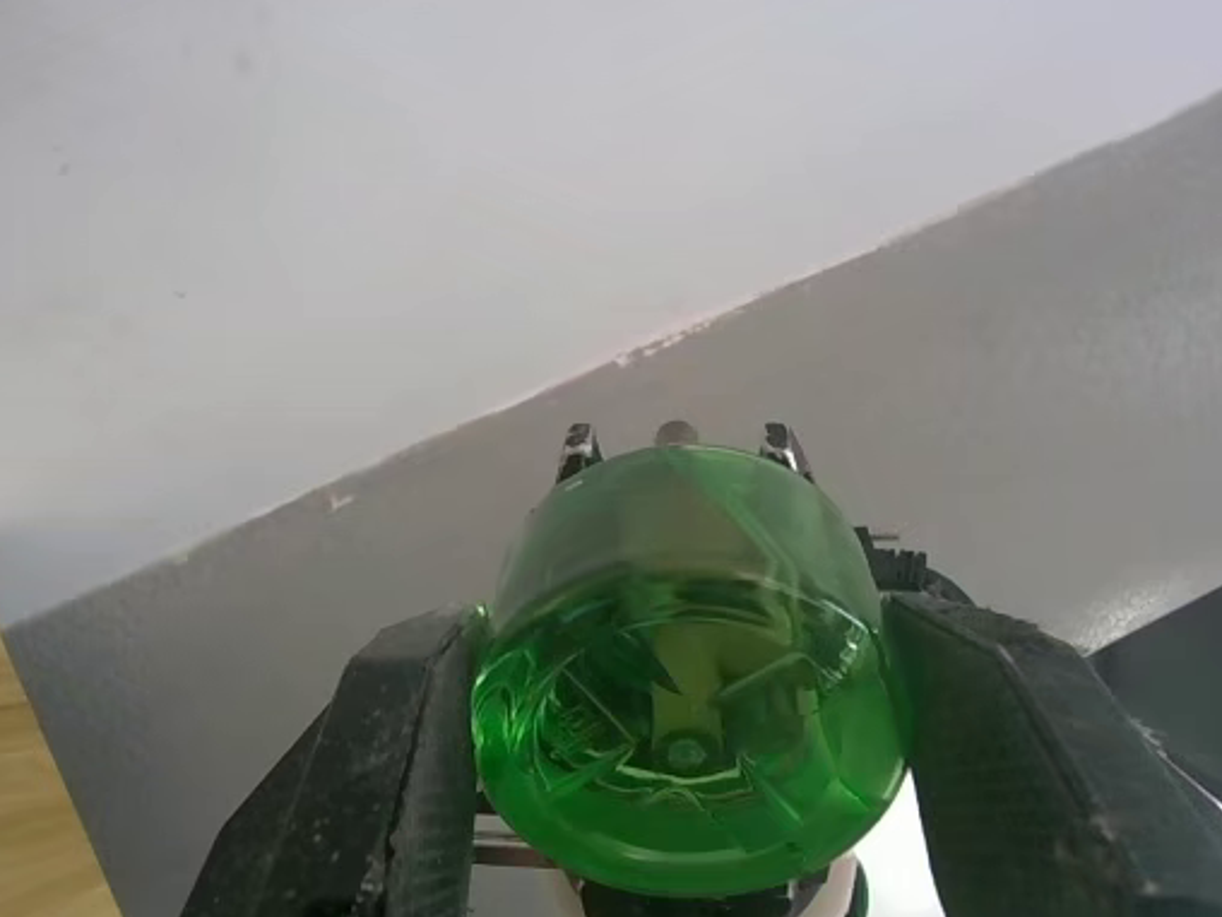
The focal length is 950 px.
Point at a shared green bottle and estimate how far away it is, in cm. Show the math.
Position in the image: (689, 718)
Edges: (689, 446), (689, 894)
Span in pixels = 894 - 446 = 448 px
Physical span: about 5.0 cm
Distance = focal length * physical span / span in pixels = 950 * 5.0 / 448 = 10.6 cm
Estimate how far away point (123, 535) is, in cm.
61.5
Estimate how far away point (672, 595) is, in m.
0.091
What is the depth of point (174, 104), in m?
0.295
